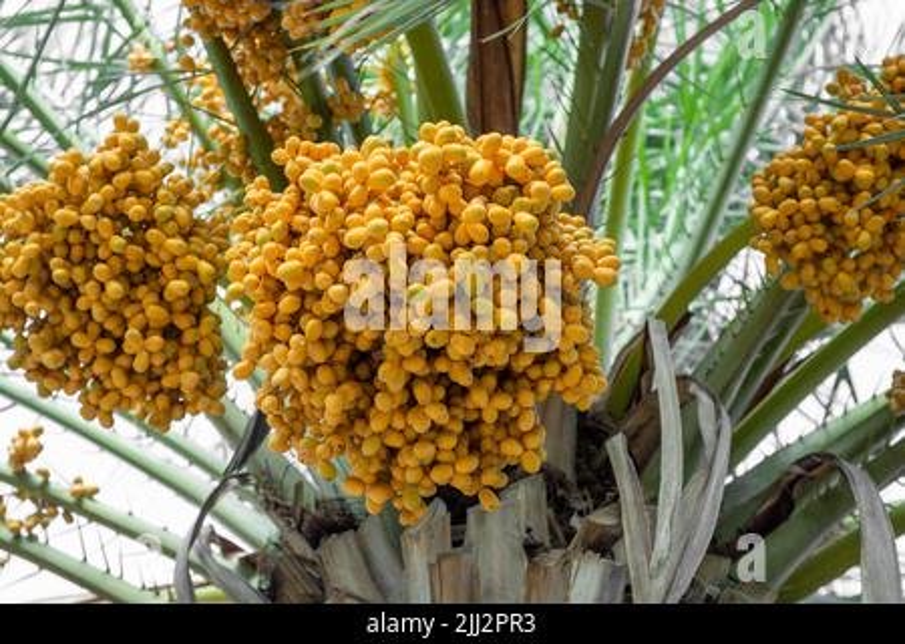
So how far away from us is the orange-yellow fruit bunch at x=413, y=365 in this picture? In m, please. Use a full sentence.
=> In camera coordinates, the orange-yellow fruit bunch at x=413, y=365 has a depth of 2.05 meters.
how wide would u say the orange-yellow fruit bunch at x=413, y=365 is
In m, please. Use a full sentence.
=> The orange-yellow fruit bunch at x=413, y=365 is roughly 0.45 meters across.
